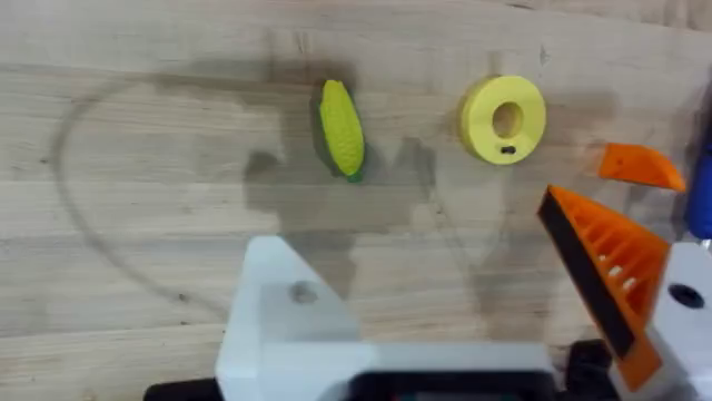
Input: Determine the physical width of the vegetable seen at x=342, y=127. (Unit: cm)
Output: roughly 3.2 centimetres
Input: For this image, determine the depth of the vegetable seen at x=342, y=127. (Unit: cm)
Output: Roughly 36.2 centimetres.
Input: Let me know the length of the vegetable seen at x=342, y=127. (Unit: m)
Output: Around 0.092 metres long.
